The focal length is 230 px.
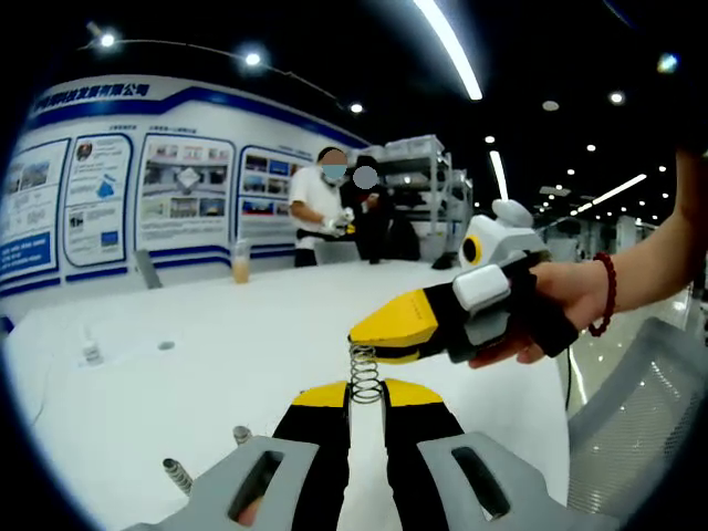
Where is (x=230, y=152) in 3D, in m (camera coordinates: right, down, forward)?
(-1.253, -1.153, 1.812)

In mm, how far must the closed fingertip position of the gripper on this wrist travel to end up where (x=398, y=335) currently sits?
30

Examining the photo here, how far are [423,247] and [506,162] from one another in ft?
11.718

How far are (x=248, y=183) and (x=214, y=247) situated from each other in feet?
2.373

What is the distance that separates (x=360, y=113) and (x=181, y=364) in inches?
153.48

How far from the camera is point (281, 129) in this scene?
2.213m

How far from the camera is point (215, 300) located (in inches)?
24.88

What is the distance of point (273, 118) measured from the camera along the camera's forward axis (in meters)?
2.098

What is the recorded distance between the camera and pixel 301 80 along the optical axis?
6.579 ft

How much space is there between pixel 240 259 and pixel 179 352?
1.914ft

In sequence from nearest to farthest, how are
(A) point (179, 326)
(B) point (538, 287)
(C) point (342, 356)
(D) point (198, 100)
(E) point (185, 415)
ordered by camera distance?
(B) point (538, 287)
(E) point (185, 415)
(C) point (342, 356)
(A) point (179, 326)
(D) point (198, 100)

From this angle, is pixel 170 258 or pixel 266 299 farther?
pixel 170 258

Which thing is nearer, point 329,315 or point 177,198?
point 329,315

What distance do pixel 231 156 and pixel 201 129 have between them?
43.8 centimetres

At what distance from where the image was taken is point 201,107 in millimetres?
1420

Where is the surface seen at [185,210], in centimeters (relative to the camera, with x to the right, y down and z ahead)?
(-152.5, -52.7, 158.5)

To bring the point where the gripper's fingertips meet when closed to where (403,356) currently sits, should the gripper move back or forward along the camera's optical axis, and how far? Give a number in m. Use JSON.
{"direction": "forward", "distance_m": 0.043}

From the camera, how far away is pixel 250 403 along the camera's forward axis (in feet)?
0.767

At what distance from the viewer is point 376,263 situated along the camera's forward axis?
158.7cm

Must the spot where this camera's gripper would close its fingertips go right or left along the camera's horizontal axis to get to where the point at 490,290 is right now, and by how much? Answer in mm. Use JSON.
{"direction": "right", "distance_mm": 71}

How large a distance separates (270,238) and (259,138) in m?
1.107

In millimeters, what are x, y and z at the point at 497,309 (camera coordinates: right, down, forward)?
(87, 24, 129)

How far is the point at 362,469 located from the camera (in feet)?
0.511

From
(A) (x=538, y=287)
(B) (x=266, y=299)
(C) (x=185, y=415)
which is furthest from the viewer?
(B) (x=266, y=299)

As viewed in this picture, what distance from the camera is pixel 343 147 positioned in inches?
120.29

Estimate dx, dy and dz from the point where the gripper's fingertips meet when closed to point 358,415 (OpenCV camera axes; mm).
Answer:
(-5, 108, 119)

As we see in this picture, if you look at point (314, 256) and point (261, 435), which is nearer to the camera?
point (261, 435)
